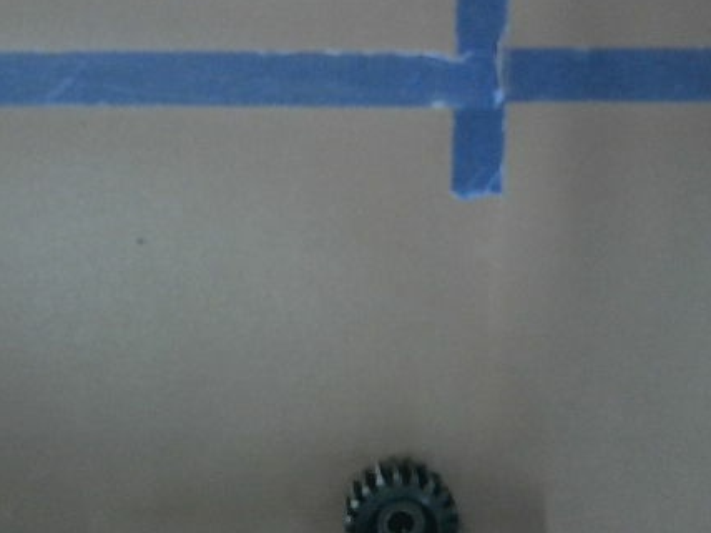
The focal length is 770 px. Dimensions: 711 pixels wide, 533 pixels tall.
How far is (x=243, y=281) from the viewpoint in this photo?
148 millimetres

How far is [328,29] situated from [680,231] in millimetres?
78

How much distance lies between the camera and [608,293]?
0.501 ft

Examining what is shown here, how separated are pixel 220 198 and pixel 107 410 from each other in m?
0.05

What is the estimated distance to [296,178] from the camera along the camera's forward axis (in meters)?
0.15

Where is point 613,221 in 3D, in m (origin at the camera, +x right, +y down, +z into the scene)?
(0.050, -0.009, 0.152)

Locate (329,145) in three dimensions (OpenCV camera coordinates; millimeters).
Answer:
(-5, -23, 147)

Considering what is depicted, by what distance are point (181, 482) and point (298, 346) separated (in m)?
0.04

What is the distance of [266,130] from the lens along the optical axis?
14.6 cm

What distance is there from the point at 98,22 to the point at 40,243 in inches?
1.68

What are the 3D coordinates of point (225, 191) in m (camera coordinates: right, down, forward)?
(-0.025, -0.014, 0.147)

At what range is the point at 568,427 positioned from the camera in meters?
0.15

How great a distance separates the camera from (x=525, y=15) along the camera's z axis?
0.15 meters

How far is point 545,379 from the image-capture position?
0.503 ft

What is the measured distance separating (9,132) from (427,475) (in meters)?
0.10

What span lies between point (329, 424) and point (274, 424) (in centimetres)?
1.1

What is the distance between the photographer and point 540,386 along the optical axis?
15.3 centimetres

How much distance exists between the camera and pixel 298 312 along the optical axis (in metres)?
0.15
